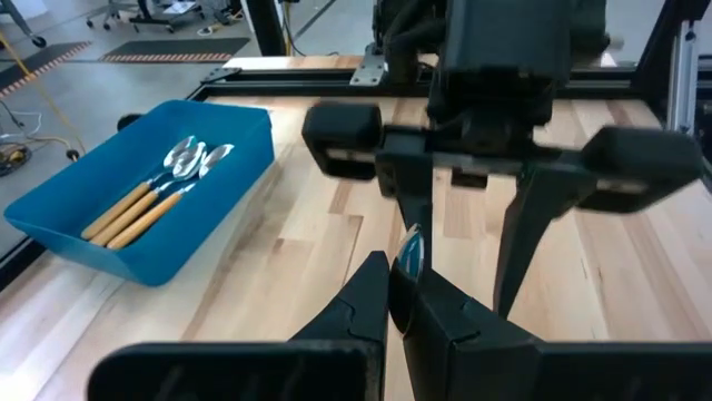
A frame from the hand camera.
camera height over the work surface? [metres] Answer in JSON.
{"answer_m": 0.289}
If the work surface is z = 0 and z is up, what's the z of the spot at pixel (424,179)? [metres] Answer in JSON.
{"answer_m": 0.170}
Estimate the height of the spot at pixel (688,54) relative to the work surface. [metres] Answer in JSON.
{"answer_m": 0.072}
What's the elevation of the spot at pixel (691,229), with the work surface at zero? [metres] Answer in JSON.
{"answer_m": 0.000}
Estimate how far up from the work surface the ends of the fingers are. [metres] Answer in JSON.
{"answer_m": 0.199}
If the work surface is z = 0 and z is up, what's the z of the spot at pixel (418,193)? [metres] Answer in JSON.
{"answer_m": 0.163}
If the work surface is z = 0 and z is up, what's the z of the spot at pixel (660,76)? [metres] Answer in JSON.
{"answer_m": 0.034}
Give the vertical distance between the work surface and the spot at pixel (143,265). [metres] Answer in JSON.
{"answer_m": 0.037}
